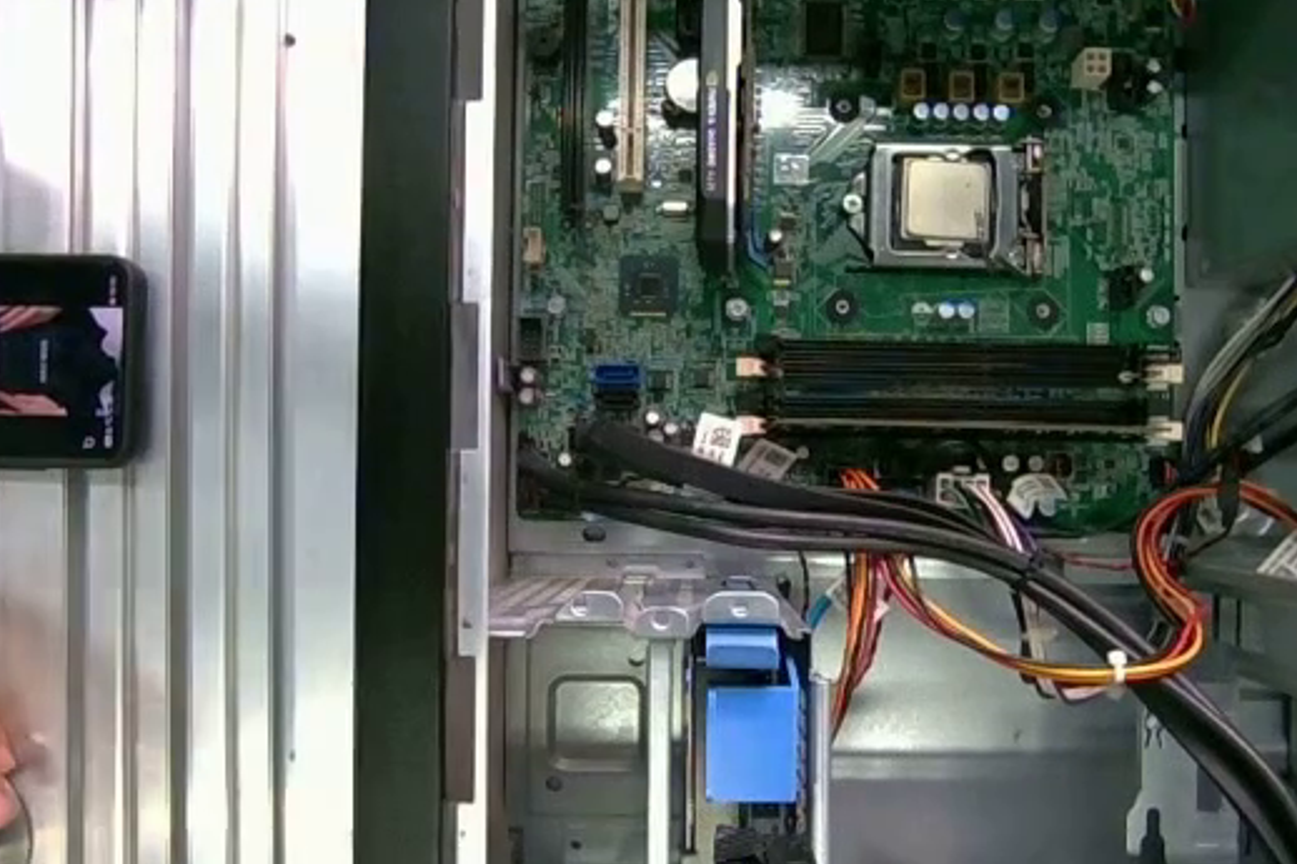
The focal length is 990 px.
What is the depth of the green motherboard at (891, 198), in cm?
36.8
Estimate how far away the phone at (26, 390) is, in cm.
36.6
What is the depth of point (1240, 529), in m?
0.36
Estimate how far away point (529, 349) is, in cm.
35.5
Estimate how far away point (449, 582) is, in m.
0.21
